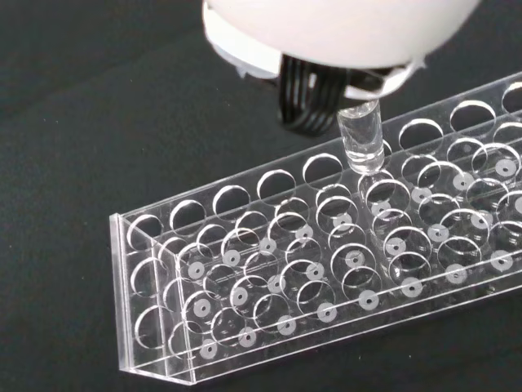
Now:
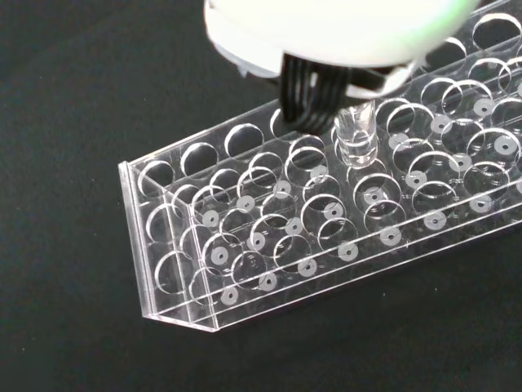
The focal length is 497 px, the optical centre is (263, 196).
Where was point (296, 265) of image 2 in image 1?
[275, 326]
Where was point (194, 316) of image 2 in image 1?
[171, 370]
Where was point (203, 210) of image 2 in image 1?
[190, 261]
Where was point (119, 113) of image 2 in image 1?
[117, 160]
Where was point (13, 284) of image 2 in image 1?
out of view
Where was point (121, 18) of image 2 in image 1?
[127, 69]
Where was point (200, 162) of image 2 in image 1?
[190, 214]
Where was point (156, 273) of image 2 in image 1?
[136, 326]
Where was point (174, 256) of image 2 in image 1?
[156, 310]
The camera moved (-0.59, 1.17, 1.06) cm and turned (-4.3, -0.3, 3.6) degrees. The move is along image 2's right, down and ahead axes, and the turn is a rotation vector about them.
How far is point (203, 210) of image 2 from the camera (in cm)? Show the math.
Same point in image 1: (190, 261)
Lens distortion: small
With the camera's turn undone = (190, 261) rotated by (4.3, 0.3, -3.6) degrees = (196, 228)
Disparity in y = 228 - 210 = 18 px
Pixels from centre = 228 - 196 = 32 px
Depth = (focal length * move down - pixels from centre * move ahead) / disparity = (497 * 1.17 - 32 * 1.06) / 18 = (581.49 - 33.92) / 18 = 547.57 / 18 = 30.4 cm
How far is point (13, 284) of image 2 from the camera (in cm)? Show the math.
Same point in image 1: out of view, so can't triangulate
Depth ~ 33.7 cm
